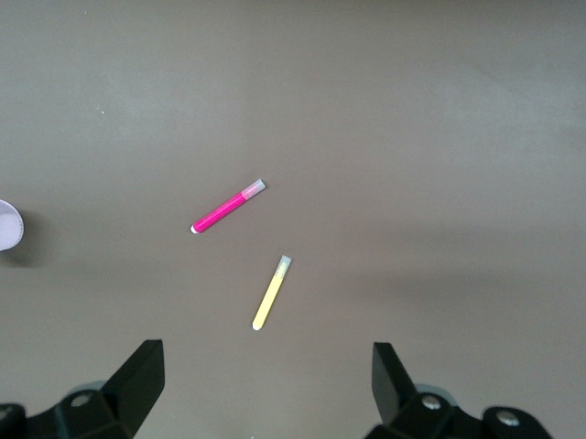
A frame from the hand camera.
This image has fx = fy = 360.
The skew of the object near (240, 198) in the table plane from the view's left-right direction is 34°.
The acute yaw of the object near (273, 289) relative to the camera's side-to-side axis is 66°.
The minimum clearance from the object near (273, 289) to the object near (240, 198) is 104 mm.
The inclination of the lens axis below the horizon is 79°.
